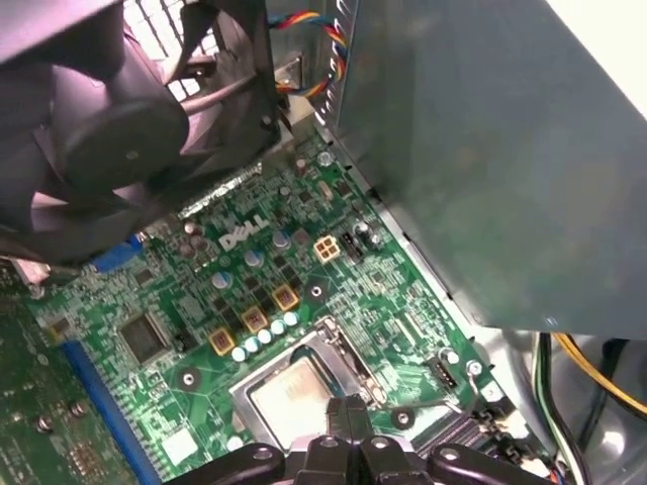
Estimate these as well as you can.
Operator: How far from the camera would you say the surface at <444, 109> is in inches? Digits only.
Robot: 4.9
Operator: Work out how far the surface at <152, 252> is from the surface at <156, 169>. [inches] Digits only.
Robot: 3.5
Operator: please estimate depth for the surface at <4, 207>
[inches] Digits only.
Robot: 4.4
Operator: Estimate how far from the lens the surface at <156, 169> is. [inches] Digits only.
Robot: 4.9
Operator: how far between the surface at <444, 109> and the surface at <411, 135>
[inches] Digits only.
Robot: 1.1
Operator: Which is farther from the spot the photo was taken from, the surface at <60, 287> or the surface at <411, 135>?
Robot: surface at <60, 287>
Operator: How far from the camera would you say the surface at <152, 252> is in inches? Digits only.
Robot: 8.0
